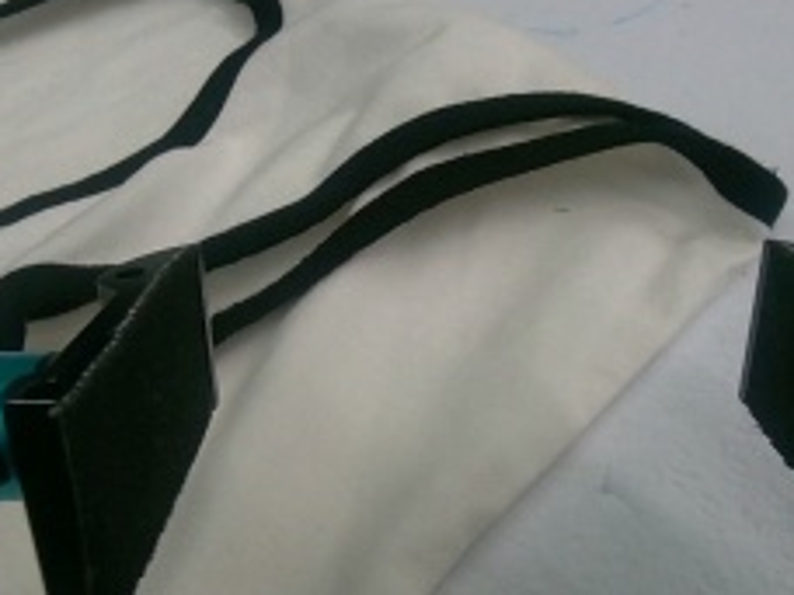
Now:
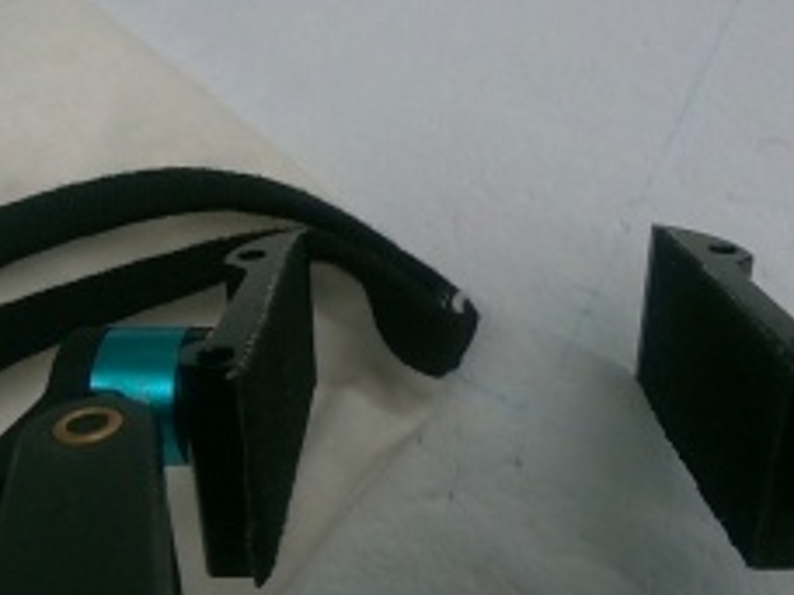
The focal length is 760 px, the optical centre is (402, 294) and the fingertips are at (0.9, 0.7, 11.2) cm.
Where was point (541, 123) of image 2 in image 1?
[791, 113]
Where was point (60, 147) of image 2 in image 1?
[504, 74]
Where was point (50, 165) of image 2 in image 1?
[499, 82]
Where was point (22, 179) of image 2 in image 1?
[481, 88]
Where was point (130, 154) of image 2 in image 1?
[548, 83]
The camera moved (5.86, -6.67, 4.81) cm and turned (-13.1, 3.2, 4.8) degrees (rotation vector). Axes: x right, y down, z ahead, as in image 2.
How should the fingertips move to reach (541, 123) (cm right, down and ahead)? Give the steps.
Match in image 1: (791, 113)
Lens distortion: small
Corrected for the turn = (791, 113) rotated by (13.1, -3.2, -4.8) degrees = (746, -110)
Disparity in y = -110 − 123 = -233 px
Pixels from centre = -110 − 294 = -404 px
Depth = (focal length × move down − pixels from centre × move ahead) ÷ disparity = (760 × (-6.67) − (-404) × 4.81) ÷ (-233) = (-5069.2 − (-1943.24)) ÷ (-233) = -3125.96 ÷ (-233) = 13.4 cm
Right of the camera = (x − centre x) × depth ÷ focal length = (541 − 402) × 13.4 ÷ 760 = 2.5 cm
Down from the camera = (y − centre y) × depth ÷ focal length = (123 − 294) × 13.4 ÷ 760 = -3.0 cm
Offset = (right, down, depth) − fingertips = (2.5, -3.0, 13.4) − (0.9, 0.7, 11.2) = (1.6, -3.7, 2.2) cm
Between the fingers? no
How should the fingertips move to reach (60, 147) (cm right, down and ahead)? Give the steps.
Match in image 1: (504, 74)
Lens distortion: small
Corrected for the turn = (504, 74) rotated by (13.1, -3.2, -4.8) degrees = (441, -137)
Disparity in x = 441 − 60 = 381 px
Pixels from centre = 441 − 402 = 39 px
Depth = (focal length × move right − pixels from centre × move ahead) ÷ disparity = (760 × 5.86 − 39 × 4.81) ÷ 381 = (4453.6 − 187.59) ÷ 381 = 4266.01 ÷ 381 = 11.2 cm
Right of the camera = (x − centre x) × depth ÷ focal length = (60 − 402) × 11.2 ÷ 760 = -5.0 cm
Down from the camera = (y − centre y) × depth ÷ focal length = (147 − 294) × 11.2 ÷ 760 = -2.2 cm
Offset = (right, down, depth) − fingertips = (-5.0, -2.2, 11.2) − (0.9, 0.7, 11.2) = (-5.9, -2.9, 0.0) cm
Between the fingers? no
